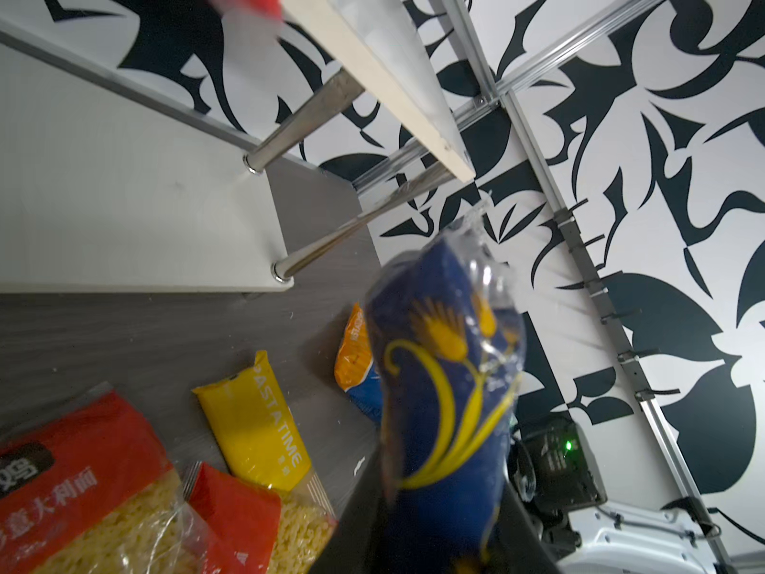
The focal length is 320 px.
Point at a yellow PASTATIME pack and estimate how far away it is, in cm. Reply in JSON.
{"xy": [244, 405], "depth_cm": 37.0}
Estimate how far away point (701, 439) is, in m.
0.620
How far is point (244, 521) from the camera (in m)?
0.304
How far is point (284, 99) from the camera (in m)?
0.588
